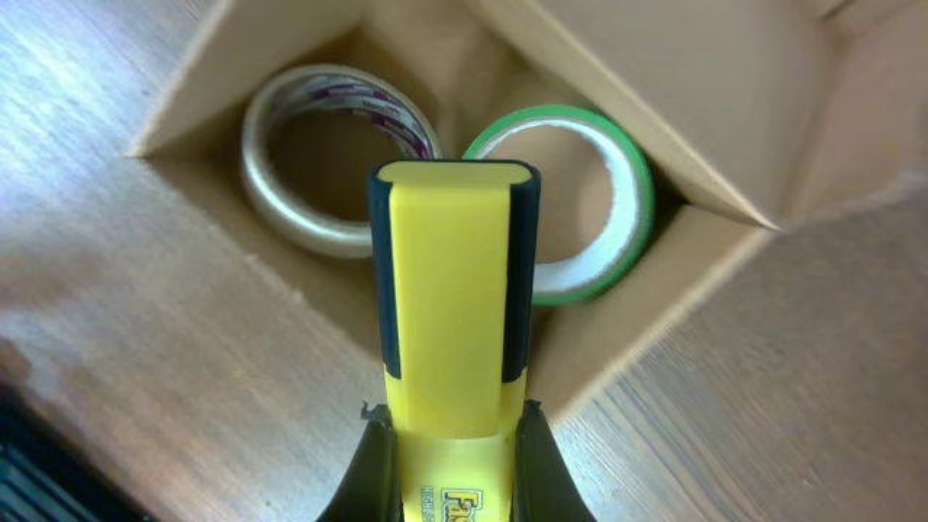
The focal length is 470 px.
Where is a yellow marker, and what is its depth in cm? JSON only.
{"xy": [453, 208], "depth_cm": 6.0}
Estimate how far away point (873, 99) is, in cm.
17.0
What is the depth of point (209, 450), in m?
0.328
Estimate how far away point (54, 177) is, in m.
0.291
